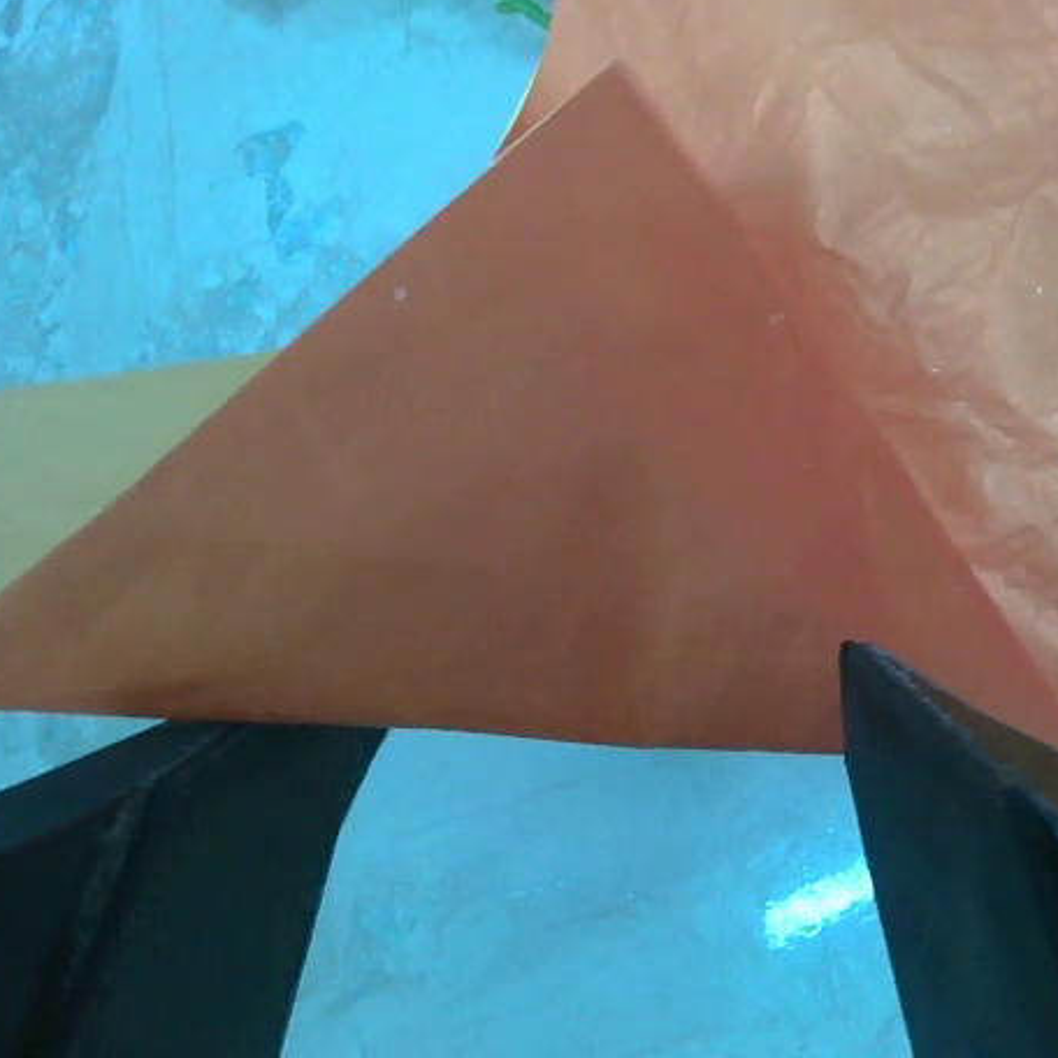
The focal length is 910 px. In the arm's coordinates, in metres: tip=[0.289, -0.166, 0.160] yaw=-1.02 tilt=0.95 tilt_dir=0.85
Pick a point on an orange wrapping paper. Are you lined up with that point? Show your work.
Orange wrapping paper: pixel (968, 351)
Spot straight below the gripper: (600, 657)
Offset right in the image: about 0.054 m
Offset up in the image: about 0.073 m
Image right, in the arm's axes = (cos(yaw), sin(yaw)) = (cos(-1.02), sin(-1.02)) = (0.523, -0.852)
Image up, in the arm's axes = (-sin(yaw), cos(yaw)) = (0.852, 0.523)
Move = offset right * image right + offset up * image up = 0.054 * (0.523, -0.852) + 0.073 * (0.852, 0.523) = (0.090, -0.008) m
Target = tip + move = (0.289, -0.166) + (0.090, -0.008) = (0.379, -0.174) m
Distance to move = sqrt(0.090^2 + (-0.008)^2) = 0.090 m
Lined up (within 0.02 m)? 0.090 >= 0.02, so no
